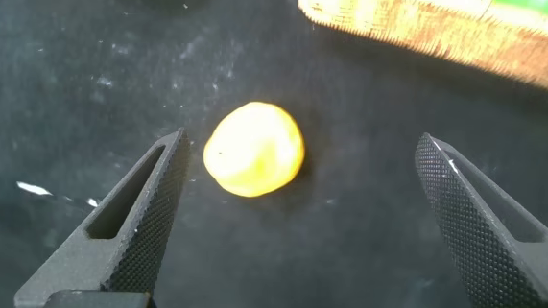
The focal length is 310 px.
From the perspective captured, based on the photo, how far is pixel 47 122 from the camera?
0.300 metres

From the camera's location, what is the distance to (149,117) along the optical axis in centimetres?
28.5

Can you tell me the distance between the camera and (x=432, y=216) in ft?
0.786

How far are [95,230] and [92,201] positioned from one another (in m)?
0.235

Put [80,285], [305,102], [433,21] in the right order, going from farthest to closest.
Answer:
[305,102], [433,21], [80,285]

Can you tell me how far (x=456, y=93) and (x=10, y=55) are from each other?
419mm

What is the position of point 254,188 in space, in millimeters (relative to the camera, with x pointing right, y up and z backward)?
(-13, -24, -214)

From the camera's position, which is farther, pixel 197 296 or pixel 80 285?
pixel 197 296

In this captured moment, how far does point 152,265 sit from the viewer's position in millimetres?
90

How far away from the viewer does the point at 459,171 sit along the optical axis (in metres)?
0.100

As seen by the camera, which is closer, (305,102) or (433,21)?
(433,21)

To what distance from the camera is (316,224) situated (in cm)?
25.3

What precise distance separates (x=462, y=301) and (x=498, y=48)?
188mm

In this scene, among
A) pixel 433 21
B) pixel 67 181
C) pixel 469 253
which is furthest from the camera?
pixel 67 181

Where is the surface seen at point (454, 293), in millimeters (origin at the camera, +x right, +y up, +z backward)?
(137, -106, -231)

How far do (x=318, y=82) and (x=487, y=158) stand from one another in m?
0.146

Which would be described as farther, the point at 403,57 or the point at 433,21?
the point at 403,57

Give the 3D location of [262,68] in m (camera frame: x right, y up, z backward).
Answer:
(-0.010, 0.075, -0.274)

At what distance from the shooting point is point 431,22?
0.217 m

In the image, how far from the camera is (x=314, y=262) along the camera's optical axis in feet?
0.819

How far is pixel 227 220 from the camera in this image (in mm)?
264

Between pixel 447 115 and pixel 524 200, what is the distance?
3.33 inches

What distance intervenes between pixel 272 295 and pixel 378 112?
17.3 cm
